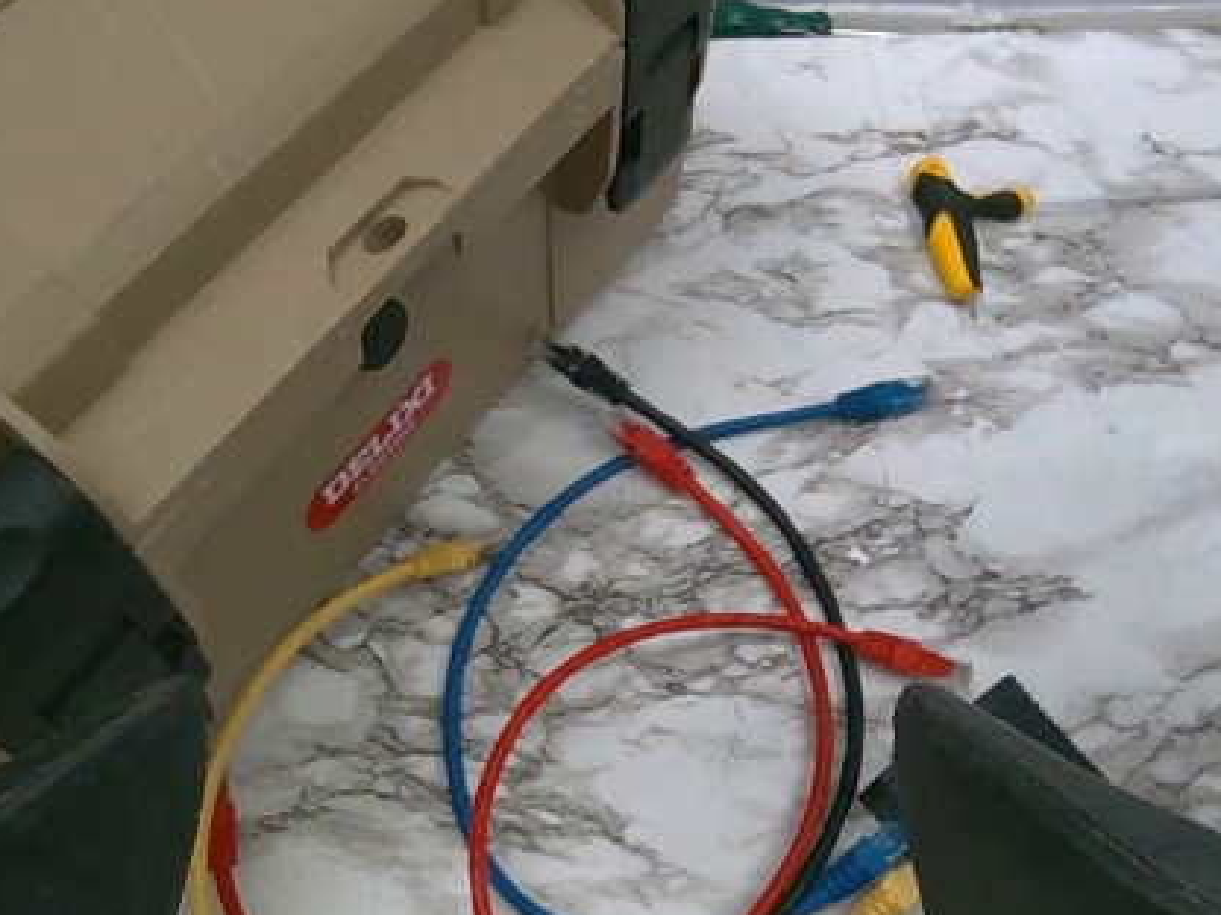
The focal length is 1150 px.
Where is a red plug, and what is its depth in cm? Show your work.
Position in the image: (641, 441)
Endpoints: (622, 421), (689, 487)
Span in the image = √((689 - 622)² + (487 - 421)²) = 94 px
True span ≈ 3.8 cm
Depth = focal length · true span / span in the image = 1150 · 3.8 / 94 = 46.5 cm
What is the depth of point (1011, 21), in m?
0.608
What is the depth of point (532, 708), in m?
0.424
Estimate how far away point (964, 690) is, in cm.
43.6
